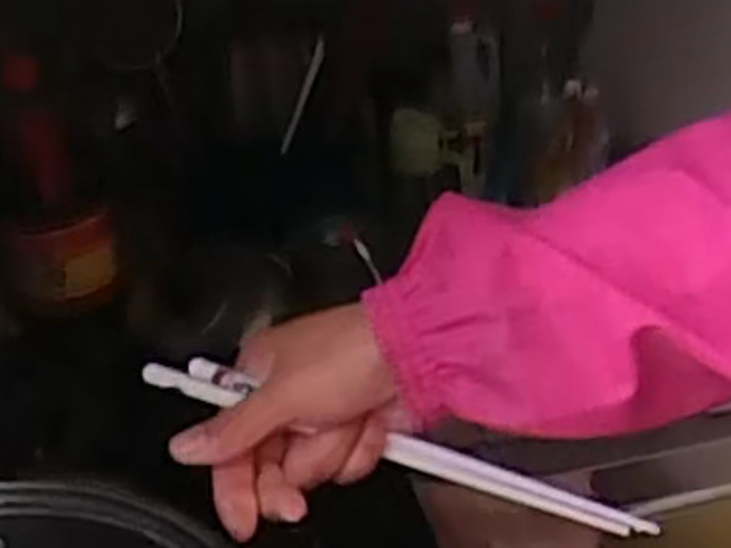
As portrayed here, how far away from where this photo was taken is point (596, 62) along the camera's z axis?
150.8 centimetres

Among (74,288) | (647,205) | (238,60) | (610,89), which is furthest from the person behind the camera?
(610,89)

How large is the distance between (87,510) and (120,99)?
2.507 ft

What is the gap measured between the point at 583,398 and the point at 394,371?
7.7cm

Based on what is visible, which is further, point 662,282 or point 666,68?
point 666,68

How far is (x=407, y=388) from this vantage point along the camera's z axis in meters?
0.481

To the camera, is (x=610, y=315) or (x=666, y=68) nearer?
(x=610, y=315)

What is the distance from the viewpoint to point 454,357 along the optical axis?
46.9cm

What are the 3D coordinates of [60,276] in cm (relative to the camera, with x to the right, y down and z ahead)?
(-30.4, 0.3, 117.8)

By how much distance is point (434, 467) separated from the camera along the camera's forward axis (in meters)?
0.534

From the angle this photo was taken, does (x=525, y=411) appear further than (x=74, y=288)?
No

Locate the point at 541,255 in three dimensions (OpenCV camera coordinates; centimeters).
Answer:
(7.0, -0.7, 46.8)

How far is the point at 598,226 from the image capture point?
469 millimetres

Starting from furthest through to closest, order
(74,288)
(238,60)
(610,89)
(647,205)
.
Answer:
(610,89)
(238,60)
(74,288)
(647,205)

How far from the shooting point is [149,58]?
132.7 cm

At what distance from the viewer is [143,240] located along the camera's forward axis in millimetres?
1202

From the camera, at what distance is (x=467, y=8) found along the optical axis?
1349 millimetres

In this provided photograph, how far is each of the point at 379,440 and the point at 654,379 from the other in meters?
0.122

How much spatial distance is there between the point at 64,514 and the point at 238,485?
0.072m

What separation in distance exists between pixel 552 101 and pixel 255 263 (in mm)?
428

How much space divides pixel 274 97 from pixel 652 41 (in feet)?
1.730

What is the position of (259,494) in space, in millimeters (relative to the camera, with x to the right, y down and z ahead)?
(-45, 94, 503)

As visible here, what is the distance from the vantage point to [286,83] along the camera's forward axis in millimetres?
1375
